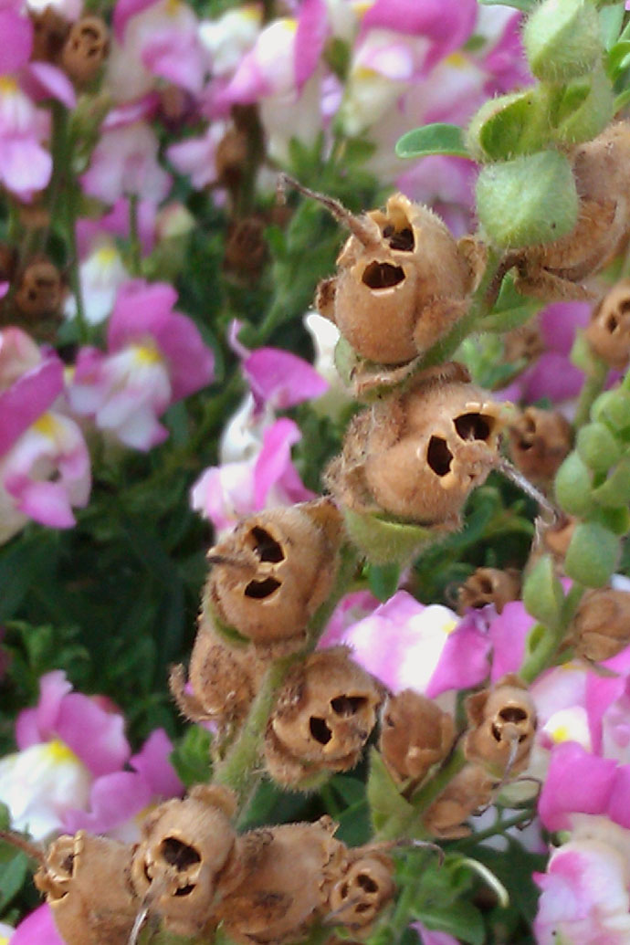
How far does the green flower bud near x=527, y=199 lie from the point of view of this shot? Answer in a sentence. Relative to the camera, the green flower bud near x=527, y=199 sits at a depth of 13.3 centimetres.
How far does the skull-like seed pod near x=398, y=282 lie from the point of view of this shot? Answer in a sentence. Relative to the camera, the skull-like seed pod near x=398, y=282 sits at a depth of 13.6 centimetres.
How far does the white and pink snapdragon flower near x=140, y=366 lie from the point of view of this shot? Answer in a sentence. Relative to the camera, the white and pink snapdragon flower near x=140, y=366 sits at a depth of 24.9 centimetres.
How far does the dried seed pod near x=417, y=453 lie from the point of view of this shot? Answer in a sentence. Relative to the camera, the dried seed pod near x=417, y=453 sits at a depth of 13.3 centimetres.
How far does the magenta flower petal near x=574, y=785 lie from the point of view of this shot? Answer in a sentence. Relative to the camera, the magenta flower petal near x=574, y=785 sits at a depth of 17.6 centimetres.
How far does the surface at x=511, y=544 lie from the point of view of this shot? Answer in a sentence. Relative to the camera, the surface at x=511, y=544 sits at a depth of 27.2 centimetres.
